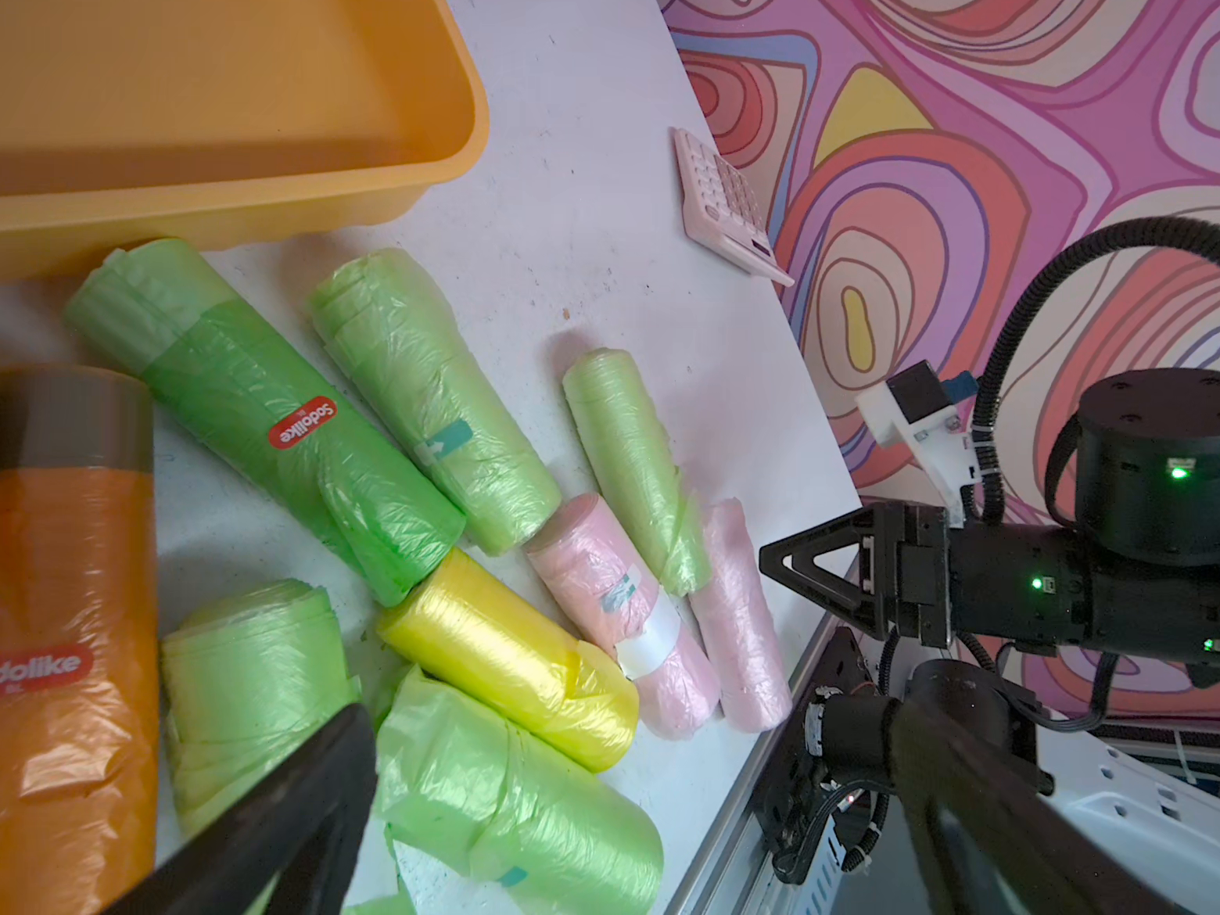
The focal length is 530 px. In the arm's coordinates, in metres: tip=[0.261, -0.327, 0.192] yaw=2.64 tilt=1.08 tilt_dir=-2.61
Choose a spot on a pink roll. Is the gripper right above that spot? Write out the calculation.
Pink roll: at (732, 613)
Going straight down, the gripper lands at: (327, 698)
Offset right in the picture ≈ 0.231 m
Offset up in the picture ≈ 0.043 m
Picture right, in the arm's axes = (cos(yaw), sin(yaw)) = (cos(2.64), sin(2.64)) = (-0.877, 0.481)
Picture up, in the arm's axes = (-sin(yaw), cos(yaw)) = (-0.481, -0.877)
Move = offset right · picture right + offset up · picture up = 0.231 · (-0.877, 0.481) + 0.043 · (-0.481, -0.877) = (-0.223, 0.073) m
New position = tip + move = (0.261, -0.327) + (-0.223, 0.073) = (0.038, -0.254) m
Distance to move = √((-0.223)² + 0.073²) = 0.235 m
Lined up (within 0.02 m)? 0.235 ≥ 0.02, so no
